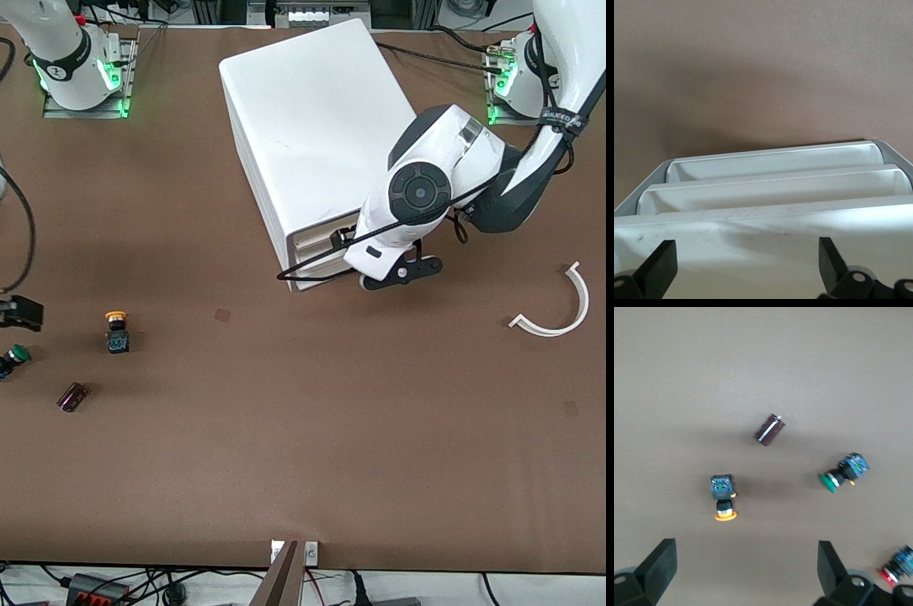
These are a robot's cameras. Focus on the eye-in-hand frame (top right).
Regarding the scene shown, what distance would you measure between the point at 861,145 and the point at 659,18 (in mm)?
263

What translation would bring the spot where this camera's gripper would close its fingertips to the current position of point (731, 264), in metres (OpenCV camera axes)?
(-0.015, 0.023, 0.018)

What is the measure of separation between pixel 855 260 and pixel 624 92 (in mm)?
301

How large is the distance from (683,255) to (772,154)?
0.15 metres

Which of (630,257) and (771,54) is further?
(771,54)

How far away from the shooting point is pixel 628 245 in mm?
185

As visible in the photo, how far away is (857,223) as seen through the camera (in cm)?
16.1

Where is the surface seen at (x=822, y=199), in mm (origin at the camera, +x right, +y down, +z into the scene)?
(57, 48, 231)

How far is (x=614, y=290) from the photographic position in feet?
0.32

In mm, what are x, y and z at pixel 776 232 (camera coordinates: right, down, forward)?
(9, 58, 167)

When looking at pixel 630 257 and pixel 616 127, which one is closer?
pixel 630 257

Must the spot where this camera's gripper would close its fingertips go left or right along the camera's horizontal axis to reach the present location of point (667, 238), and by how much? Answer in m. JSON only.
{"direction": "left", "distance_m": 0.061}

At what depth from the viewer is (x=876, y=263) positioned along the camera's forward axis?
17.4 centimetres

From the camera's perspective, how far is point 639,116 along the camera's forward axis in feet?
0.99

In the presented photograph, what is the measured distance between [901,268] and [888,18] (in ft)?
0.77

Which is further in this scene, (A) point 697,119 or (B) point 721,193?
(A) point 697,119

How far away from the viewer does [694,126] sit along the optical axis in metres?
0.30

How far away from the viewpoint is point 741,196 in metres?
0.24

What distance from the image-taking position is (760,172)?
11.81 inches

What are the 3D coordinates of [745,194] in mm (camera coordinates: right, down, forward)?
(-17, 44, 236)

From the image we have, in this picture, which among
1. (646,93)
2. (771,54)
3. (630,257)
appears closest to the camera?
(630,257)

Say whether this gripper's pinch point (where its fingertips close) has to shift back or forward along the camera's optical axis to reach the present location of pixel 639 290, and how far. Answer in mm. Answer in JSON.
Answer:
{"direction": "back", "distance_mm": 65}

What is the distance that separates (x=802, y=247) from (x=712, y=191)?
0.11 metres

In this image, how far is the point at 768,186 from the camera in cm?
23.2

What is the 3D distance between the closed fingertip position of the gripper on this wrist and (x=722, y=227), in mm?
22

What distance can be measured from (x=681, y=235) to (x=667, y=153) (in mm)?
170

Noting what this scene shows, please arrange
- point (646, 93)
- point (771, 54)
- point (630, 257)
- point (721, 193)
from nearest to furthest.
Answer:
point (630, 257) < point (721, 193) < point (771, 54) < point (646, 93)
